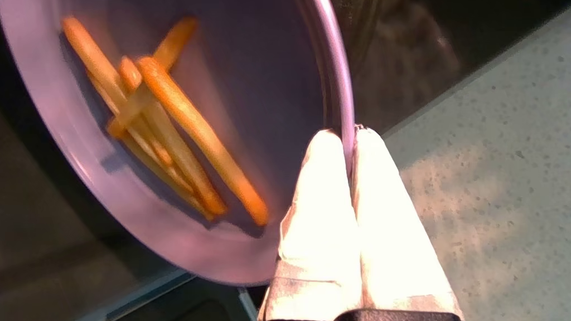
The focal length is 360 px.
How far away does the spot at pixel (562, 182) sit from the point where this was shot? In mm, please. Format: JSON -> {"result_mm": 182}
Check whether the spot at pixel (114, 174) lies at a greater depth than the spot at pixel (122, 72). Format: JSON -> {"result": true}
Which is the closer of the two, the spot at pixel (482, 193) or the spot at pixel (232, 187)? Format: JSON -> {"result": "spot at pixel (232, 187)"}
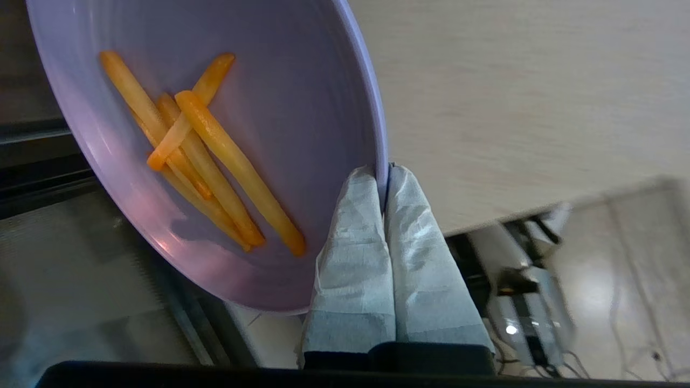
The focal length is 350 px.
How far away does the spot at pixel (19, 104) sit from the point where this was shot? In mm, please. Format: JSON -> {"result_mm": 325}
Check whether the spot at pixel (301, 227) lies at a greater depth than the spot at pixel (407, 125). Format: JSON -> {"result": false}
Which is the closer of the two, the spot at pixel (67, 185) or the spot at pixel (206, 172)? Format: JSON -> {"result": "spot at pixel (206, 172)"}
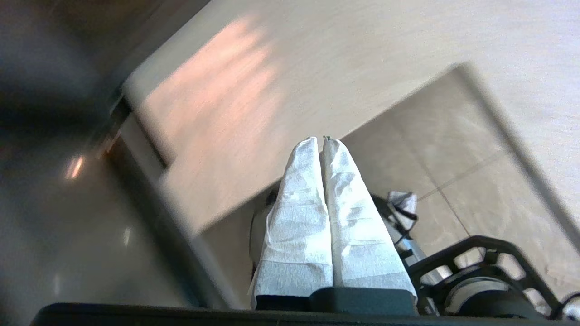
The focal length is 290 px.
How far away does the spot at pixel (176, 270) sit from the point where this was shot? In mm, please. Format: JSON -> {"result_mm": 446}
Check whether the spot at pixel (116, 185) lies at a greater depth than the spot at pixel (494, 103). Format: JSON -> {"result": true}
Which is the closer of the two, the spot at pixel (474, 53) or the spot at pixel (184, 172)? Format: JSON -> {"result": "spot at pixel (474, 53)"}
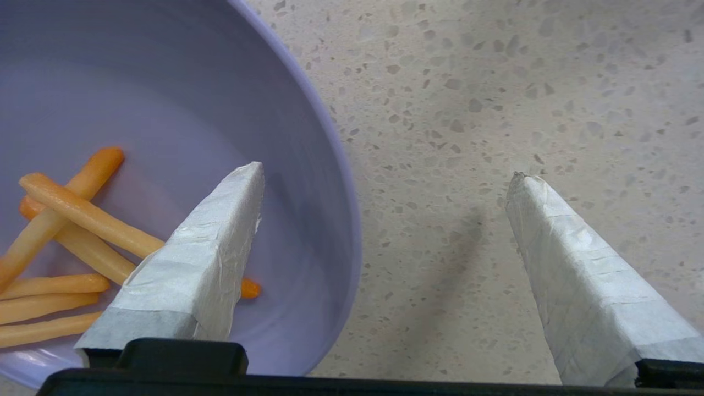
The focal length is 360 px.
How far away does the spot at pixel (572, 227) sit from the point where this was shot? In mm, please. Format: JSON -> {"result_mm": 94}
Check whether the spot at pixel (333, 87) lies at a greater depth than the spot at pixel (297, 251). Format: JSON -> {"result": false}
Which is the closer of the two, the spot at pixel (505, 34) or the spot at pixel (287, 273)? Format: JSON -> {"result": "spot at pixel (505, 34)"}
